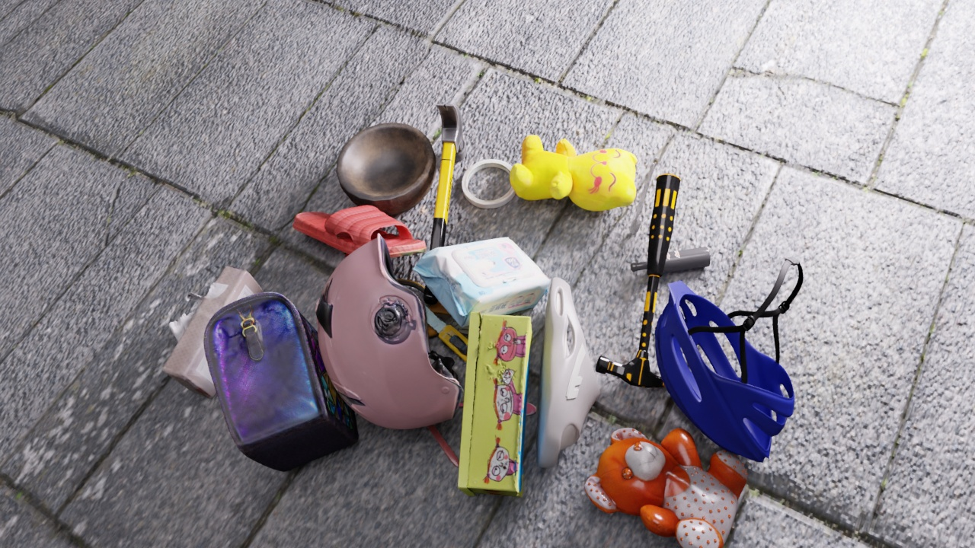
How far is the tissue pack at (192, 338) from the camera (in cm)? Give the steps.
Opposite edges: (233, 267), (181, 383)
Actual span across the view ~ 18.8 cm
Span in the image = sqrt((233 - 181)**2 + (383 - 267)**2) = 127 px
Focal length ~ 700 px
Depth = focal length * actual span / span in the image = 700 * 18.8 / 127 = 103.6 cm
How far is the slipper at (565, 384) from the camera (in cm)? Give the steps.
Opposite edges: (560, 278), (550, 467)
Actual span across the view ~ 25.5 cm
Span in the image = sqrt((560 - 550)**2 + (467 - 278)**2) = 189 px
Depth = focal length * actual span / span in the image = 700 * 25.5 / 189 = 94.4 cm
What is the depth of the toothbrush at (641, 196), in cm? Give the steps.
Opposite edges: (650, 168), (634, 236)
Actual span across the view ~ 10.0 cm
Span in the image = sqrt((650 - 634)**2 + (236 - 168)**2) = 70 px
Depth = focal length * actual span / span in the image = 700 * 10.0 / 70 = 100.0 cm
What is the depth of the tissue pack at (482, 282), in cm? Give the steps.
Opposite edges: (414, 268), (550, 281)
Actual span across the view ~ 19.4 cm
Span in the image = sqrt((550 - 414)**2 + (281 - 268)**2) = 137 px
Depth = focal length * actual span / span in the image = 700 * 19.4 / 137 = 99.1 cm
